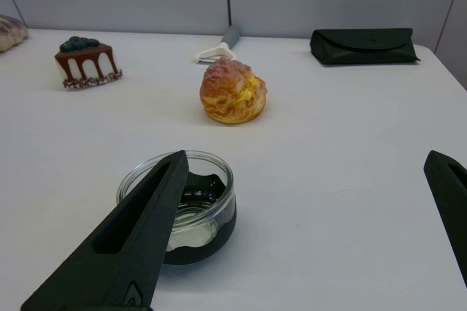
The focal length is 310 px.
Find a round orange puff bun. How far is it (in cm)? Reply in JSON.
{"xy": [232, 89], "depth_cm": 36.5}
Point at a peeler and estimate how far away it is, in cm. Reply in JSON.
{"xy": [220, 51], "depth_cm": 51.3}
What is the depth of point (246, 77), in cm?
36.8
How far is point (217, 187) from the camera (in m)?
0.265
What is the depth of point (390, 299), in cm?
23.8
